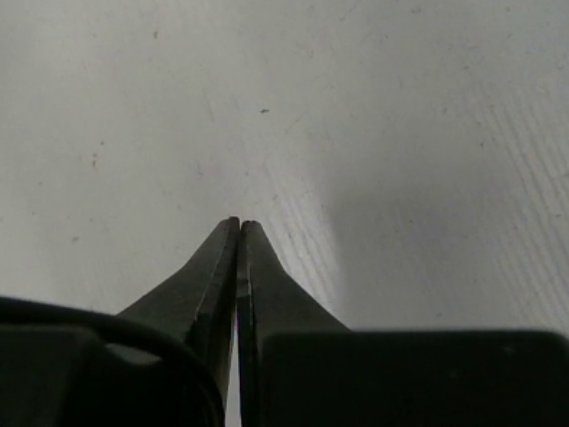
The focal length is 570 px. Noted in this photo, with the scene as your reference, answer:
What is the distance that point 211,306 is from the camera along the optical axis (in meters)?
0.09

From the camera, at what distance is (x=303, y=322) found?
8.4cm

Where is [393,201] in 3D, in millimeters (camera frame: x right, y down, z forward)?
(36, -4, 192)

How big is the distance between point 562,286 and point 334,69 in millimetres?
101

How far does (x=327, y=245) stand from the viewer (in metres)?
0.20

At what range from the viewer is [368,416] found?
1.27 inches

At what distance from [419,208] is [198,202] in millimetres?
81

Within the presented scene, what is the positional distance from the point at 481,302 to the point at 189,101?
0.409ft

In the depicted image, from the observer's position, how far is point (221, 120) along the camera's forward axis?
209 millimetres

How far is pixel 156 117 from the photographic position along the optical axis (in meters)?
0.22

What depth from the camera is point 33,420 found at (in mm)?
40

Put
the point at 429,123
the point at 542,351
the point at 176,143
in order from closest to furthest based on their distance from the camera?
1. the point at 542,351
2. the point at 429,123
3. the point at 176,143

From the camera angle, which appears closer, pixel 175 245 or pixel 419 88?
pixel 419 88

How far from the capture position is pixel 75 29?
8.91 inches

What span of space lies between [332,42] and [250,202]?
0.06 meters

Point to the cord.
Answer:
(179, 354)

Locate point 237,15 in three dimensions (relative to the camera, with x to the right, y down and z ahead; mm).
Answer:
(-17, -74, 205)
